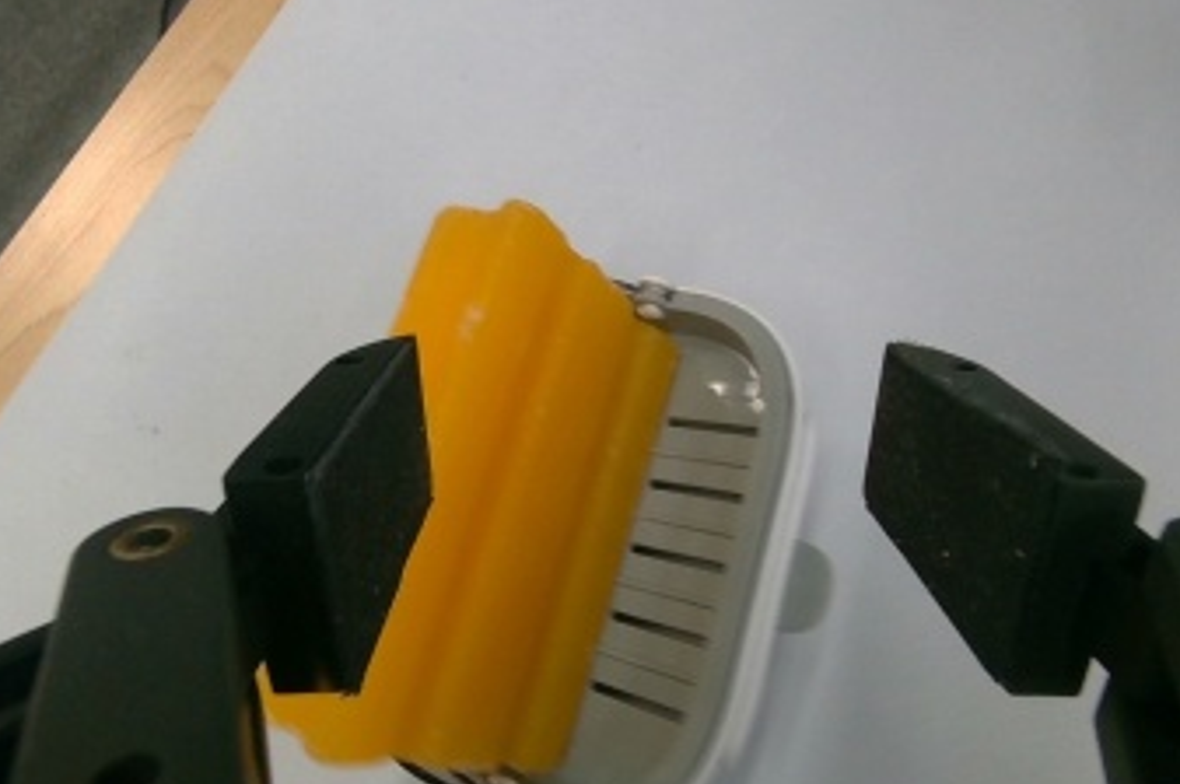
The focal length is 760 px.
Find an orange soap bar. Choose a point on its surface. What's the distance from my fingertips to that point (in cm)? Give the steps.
Where the fingertips would meet: at (632, 380), depth: about 10.8 cm
Orange soap bar: at (551, 369), depth: about 17.4 cm
Ahead = object depth - fingertip depth = 17.4 - 10.8 = 6.6 cm
Right of the fingertips: about -1.6 cm
Down from the fingertips: about -0.5 cm
Straight-line distance = sqrt(ahead^2 + right^2 + down^2) = sqrt(6.6^2 + (-1.6)^2 + (-0.5)^2) = 6.8 cm
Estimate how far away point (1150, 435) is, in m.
0.214
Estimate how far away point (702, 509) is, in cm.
18.5
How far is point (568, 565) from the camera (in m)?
0.175
